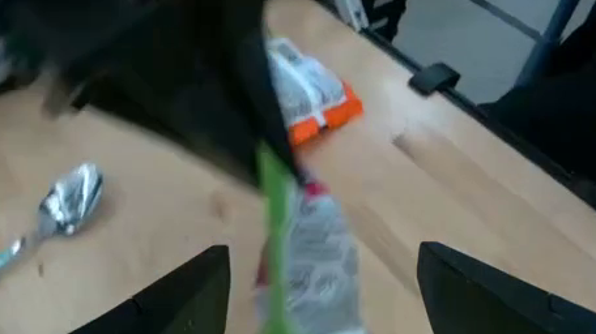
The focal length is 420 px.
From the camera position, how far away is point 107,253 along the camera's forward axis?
11.63 inches

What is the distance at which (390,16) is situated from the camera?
2.283ft

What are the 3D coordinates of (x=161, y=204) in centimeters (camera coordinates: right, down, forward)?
(-10.7, 2.9, 32.6)

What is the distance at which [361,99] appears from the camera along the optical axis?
42.1cm

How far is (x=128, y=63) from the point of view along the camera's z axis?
96 millimetres

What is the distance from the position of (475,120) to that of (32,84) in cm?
42.6

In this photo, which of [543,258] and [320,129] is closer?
[543,258]

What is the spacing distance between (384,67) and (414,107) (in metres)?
0.064

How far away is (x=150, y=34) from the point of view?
9.8cm

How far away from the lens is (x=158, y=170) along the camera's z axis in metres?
0.345

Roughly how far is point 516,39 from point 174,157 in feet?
6.699

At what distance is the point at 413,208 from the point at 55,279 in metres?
0.272

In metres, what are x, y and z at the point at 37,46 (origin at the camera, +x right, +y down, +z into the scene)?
(-0.054, -0.025, 0.087)

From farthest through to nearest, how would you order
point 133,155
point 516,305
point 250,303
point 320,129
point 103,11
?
point 320,129, point 133,155, point 250,303, point 103,11, point 516,305

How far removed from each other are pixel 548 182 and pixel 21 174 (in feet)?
1.456

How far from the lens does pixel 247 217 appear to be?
326 mm

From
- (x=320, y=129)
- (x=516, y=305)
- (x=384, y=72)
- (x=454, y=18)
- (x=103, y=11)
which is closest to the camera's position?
(x=516, y=305)

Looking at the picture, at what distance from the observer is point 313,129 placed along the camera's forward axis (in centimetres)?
37.1

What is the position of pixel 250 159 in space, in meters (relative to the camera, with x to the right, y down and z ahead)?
(-0.015, -0.002, 0.128)

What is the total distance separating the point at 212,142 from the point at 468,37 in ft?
6.829

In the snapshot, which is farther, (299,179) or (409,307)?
(409,307)

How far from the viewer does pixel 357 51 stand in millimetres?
469

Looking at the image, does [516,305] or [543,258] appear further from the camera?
[543,258]
